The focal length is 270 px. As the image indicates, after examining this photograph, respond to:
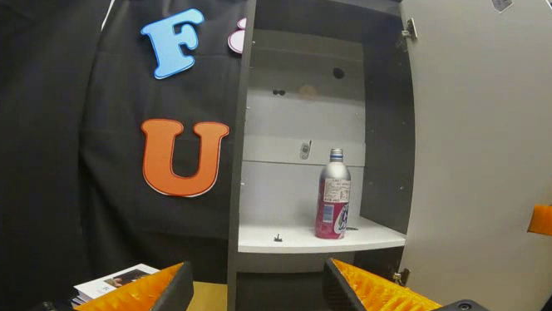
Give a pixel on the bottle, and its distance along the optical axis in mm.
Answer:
(334,194), 483 mm

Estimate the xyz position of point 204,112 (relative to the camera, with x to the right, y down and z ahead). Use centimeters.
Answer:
(-24.7, -16.9, 89.0)

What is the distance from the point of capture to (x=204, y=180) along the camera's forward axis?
2.773ft

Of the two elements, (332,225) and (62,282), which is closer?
(332,225)

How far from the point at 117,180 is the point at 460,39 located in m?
1.04

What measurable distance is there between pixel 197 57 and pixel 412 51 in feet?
2.51

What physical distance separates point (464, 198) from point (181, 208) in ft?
2.59

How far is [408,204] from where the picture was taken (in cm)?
48.9

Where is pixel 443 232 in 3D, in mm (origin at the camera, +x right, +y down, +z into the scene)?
(283, 148, 367)

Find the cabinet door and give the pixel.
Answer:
(496, 139)

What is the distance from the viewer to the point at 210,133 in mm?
872

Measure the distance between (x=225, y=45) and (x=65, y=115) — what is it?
675mm

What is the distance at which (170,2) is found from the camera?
0.94m

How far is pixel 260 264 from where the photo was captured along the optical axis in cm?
67.2

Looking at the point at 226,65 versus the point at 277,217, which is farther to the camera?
the point at 226,65

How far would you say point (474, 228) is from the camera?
0.30 metres

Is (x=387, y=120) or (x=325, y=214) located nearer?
(x=325, y=214)

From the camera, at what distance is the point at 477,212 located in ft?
0.99

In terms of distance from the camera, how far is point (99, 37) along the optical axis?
2.631ft
